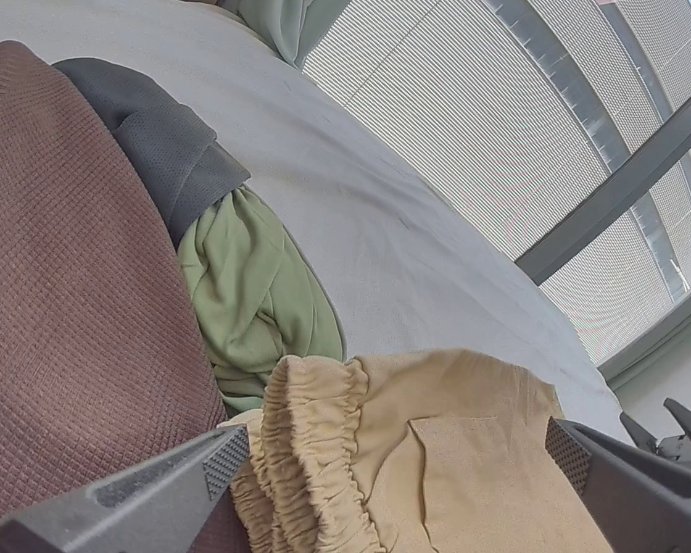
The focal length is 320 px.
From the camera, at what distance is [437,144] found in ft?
3.645

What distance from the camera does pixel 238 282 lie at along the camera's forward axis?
156 millimetres

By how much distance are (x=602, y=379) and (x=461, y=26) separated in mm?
1423

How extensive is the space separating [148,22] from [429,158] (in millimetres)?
1011

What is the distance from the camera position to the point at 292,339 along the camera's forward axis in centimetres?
16.1

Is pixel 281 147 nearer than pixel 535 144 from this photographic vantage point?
Yes

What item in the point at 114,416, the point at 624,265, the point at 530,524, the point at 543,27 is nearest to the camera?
the point at 114,416

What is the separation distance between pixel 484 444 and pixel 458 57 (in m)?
1.174

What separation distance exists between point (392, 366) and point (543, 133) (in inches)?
53.02

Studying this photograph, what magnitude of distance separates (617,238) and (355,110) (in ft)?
4.419

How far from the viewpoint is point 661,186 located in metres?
1.027

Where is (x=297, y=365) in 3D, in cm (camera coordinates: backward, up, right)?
(-10.7, -3.0, -1.7)

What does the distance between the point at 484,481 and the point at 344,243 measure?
239 millimetres

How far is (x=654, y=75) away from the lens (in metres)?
0.824

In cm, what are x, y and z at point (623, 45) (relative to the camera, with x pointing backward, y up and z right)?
(-78.9, 93.8, 108.0)

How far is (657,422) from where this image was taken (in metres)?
1.226

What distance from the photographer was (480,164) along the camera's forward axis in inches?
45.31

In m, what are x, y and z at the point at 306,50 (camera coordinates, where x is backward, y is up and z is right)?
(-0.864, 0.694, -0.138)

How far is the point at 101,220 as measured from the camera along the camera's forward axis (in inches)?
4.25

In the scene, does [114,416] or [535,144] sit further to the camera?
[535,144]

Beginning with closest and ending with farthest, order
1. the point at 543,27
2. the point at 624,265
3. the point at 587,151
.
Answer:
the point at 543,27 < the point at 587,151 < the point at 624,265

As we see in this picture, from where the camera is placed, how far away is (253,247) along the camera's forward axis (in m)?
0.173

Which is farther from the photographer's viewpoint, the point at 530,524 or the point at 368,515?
the point at 530,524
